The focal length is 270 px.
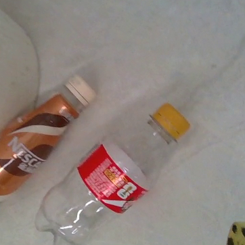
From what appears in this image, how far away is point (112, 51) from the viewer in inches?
11.77

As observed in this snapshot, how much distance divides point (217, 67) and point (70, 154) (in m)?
0.171

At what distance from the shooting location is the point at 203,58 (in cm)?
26.3

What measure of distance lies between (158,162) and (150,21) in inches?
5.79

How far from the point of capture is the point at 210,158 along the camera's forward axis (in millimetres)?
244

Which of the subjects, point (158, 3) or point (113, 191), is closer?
point (113, 191)

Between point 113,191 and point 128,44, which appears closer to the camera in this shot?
point 113,191

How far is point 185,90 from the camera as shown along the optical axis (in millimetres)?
263

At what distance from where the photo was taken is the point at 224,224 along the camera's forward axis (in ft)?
0.757

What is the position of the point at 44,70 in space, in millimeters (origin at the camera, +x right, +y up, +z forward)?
(-97, 65, 327)

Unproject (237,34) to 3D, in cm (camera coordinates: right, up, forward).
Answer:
(10.2, 7.9, 25.7)

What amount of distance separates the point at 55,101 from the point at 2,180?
9.7cm

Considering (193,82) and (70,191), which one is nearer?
(70,191)

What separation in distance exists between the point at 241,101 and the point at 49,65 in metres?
0.216

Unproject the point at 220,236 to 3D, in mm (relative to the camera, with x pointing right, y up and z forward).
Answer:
(82, -97, 230)

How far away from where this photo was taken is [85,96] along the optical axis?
27.1 cm

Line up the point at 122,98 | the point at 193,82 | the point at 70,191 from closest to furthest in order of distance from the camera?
the point at 70,191 < the point at 193,82 < the point at 122,98

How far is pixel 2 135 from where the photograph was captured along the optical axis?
262 millimetres

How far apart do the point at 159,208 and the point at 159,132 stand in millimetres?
76

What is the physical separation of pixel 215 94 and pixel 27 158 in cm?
18.9

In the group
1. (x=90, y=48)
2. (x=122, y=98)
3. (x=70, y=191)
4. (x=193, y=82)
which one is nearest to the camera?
(x=70, y=191)

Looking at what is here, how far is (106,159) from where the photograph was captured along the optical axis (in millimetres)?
210

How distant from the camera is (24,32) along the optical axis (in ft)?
1.078
